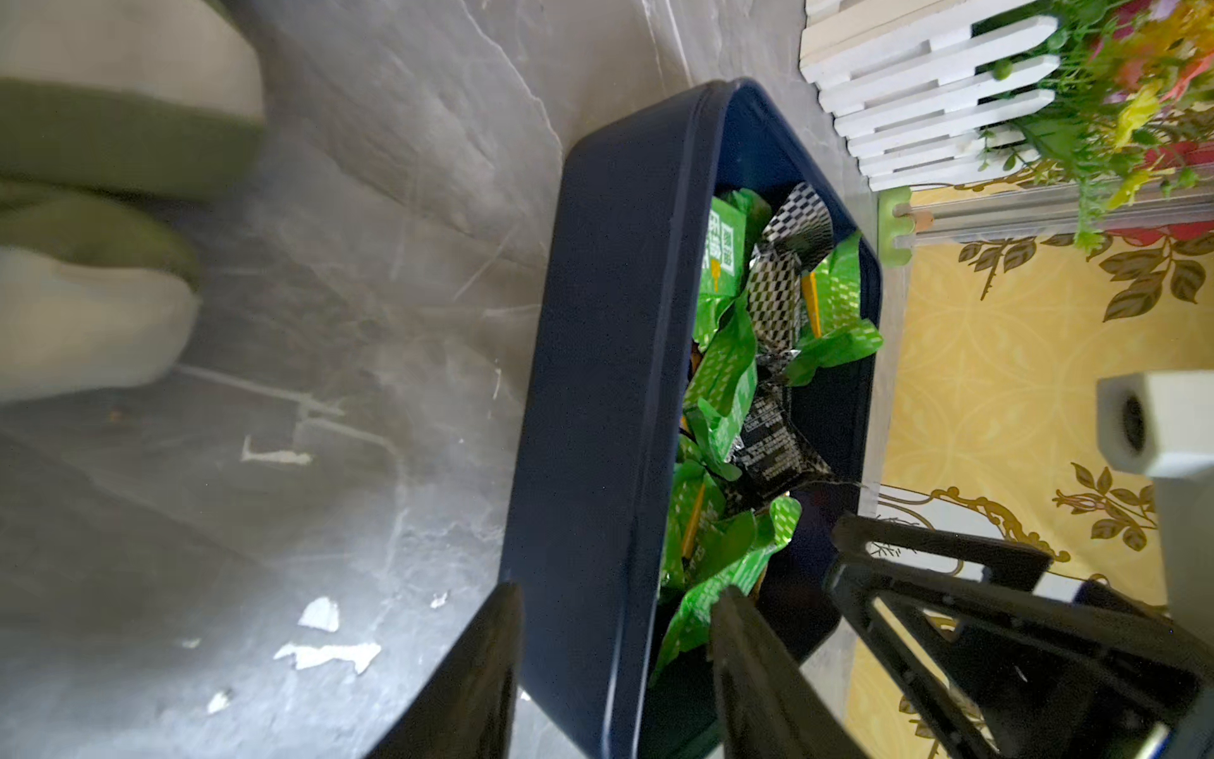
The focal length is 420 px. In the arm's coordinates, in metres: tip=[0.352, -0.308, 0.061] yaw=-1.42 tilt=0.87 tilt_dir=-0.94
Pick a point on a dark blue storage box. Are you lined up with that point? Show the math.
Dark blue storage box: pixel (714, 140)
Where the gripper would land if lowered straight down: (480, 525)
Offset right in the picture ≈ 0.038 m
Offset up in the picture ≈ 0.103 m
Picture right, in the arm's axes = (cos(yaw), sin(yaw)) = (cos(-1.42), sin(-1.42)) = (0.150, -0.989)
Picture up, in the arm's axes = (-sin(yaw), cos(yaw)) = (0.989, 0.150)
Move = offset right × picture right + offset up × picture up = 0.038 × (0.150, -0.989) + 0.103 × (0.989, 0.150) = (0.108, -0.022) m
Goal = tip + move = (0.352, -0.308) + (0.108, -0.022) = (0.460, -0.330) m
Length of the move = √(0.108² + (-0.022)²) = 0.110 m
Lined up (within 0.02 m)? 0.110 ≥ 0.02, so no
